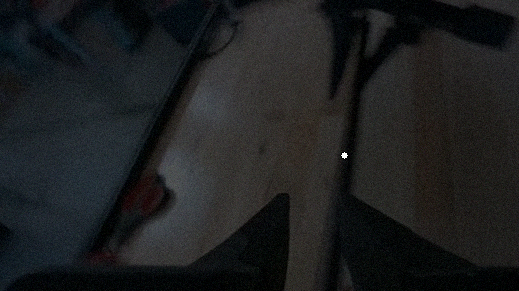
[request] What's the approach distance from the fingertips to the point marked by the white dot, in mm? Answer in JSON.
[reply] {"estimate_mm": 187}
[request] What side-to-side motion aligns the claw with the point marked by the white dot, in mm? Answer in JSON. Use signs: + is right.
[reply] {"right_mm": 48}
